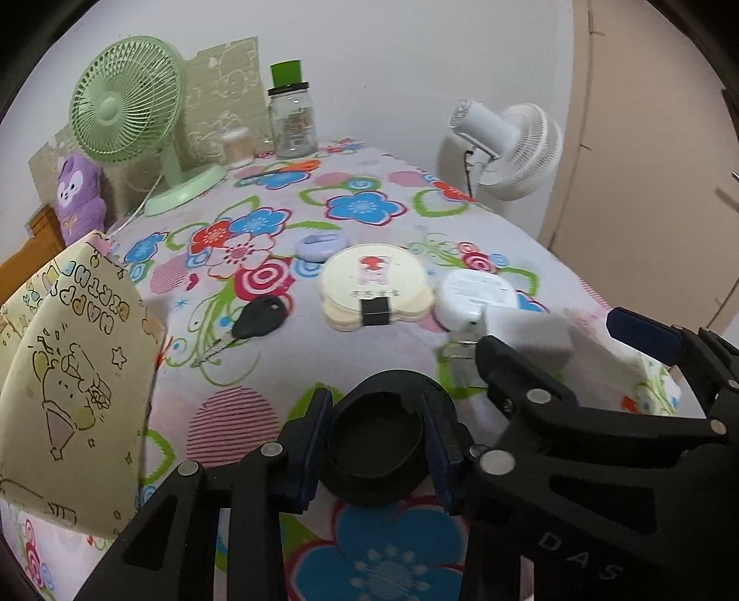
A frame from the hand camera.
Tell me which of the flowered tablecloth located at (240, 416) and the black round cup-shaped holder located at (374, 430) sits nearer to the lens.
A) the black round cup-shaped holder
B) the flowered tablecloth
A
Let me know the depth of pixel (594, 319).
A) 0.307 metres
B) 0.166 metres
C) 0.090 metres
B
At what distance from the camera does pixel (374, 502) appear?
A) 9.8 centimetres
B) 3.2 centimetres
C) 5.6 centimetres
A
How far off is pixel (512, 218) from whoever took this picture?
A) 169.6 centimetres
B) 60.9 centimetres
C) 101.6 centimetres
C
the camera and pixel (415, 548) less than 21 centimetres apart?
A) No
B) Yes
B
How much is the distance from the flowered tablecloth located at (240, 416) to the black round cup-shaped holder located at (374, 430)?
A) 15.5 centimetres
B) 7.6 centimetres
B
